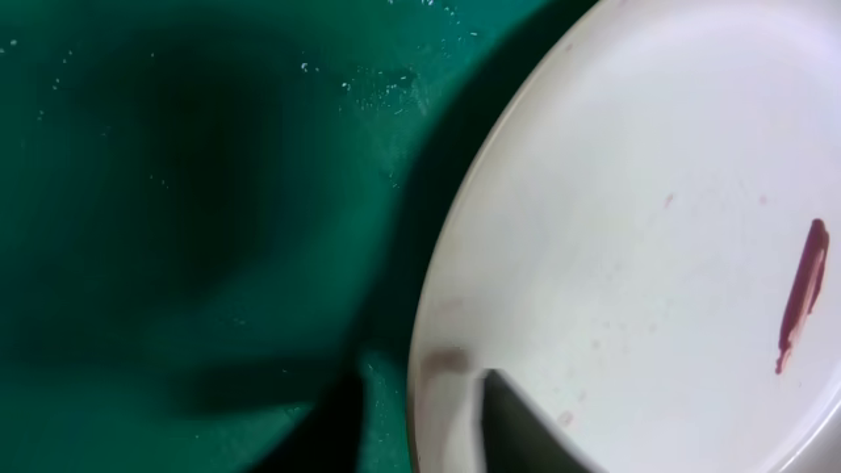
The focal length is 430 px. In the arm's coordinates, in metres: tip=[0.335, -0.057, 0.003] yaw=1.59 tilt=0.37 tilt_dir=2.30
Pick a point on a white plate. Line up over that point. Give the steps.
White plate: pixel (652, 181)
Spot straight below the gripper: (412, 375)
Gap right in the image ≈ 0.064 m
Gap up in the image ≈ 0.044 m
Image right, in the arm's axes = (cos(yaw), sin(yaw)) = (cos(1.59), sin(1.59)) = (-0.019, 1.000)
Image up, in the arm's axes = (-sin(yaw), cos(yaw)) = (-1.000, -0.019)
Move = gap right * image right + gap up * image up = 0.064 * (-0.019, 1.000) + 0.044 * (-1.000, -0.019) = (-0.045, 0.063) m
New position = tip + move = (0.335, -0.057) + (-0.045, 0.063) = (0.290, 0.006) m
Distance to move = sqrt((-0.045)^2 + 0.063^2) = 0.077 m
Lined up before moving (within 0.02 m)? 0.077 >= 0.02, so no
